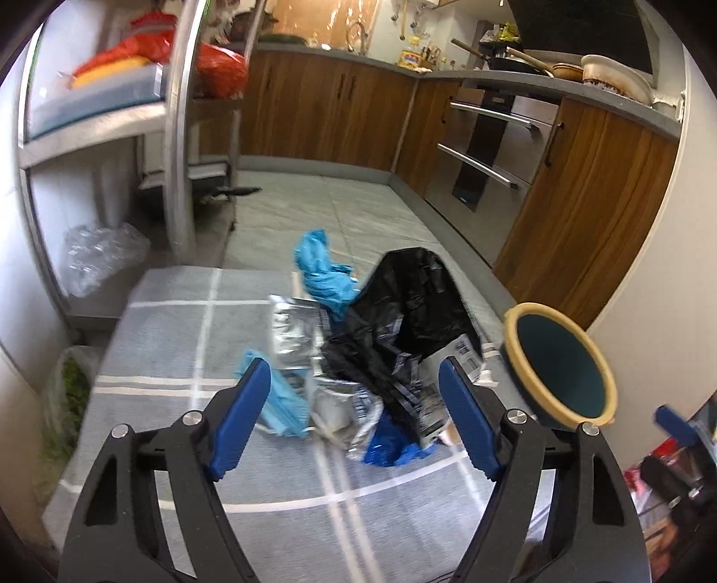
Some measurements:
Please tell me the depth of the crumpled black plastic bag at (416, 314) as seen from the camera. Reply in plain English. Roughly 17.3 centimeters from the viewpoint.
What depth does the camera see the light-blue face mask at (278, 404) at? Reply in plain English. I'd say 21.3 centimeters.
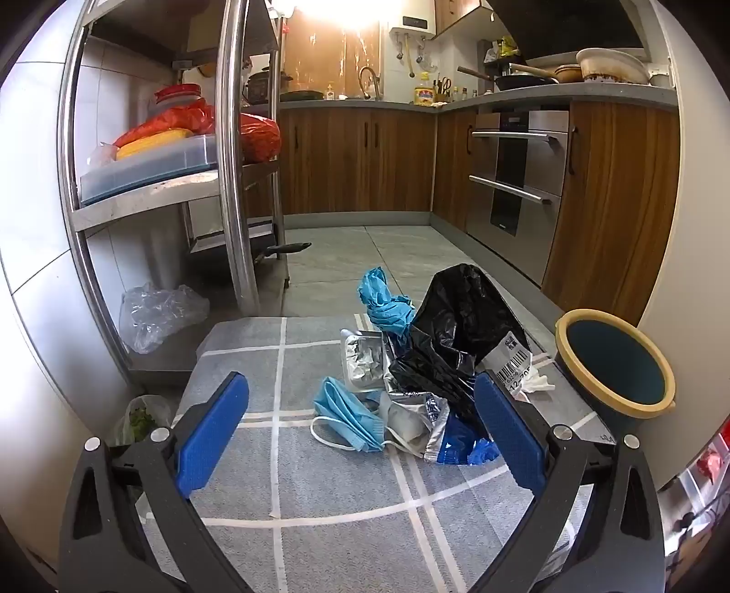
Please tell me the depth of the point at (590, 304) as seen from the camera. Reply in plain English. Roughly 59.1 centimeters from the viewpoint.
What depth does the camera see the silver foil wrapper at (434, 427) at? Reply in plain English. I'd say 20.8 centimeters.
